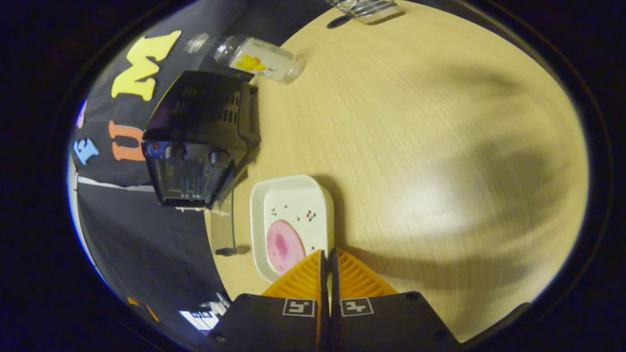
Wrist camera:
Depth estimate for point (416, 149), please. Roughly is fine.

0.11m

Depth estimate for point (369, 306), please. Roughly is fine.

0.05m

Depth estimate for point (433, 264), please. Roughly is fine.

0.08m

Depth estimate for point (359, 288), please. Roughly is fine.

0.08m

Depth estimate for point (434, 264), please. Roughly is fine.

0.08m

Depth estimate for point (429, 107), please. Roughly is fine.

0.10m

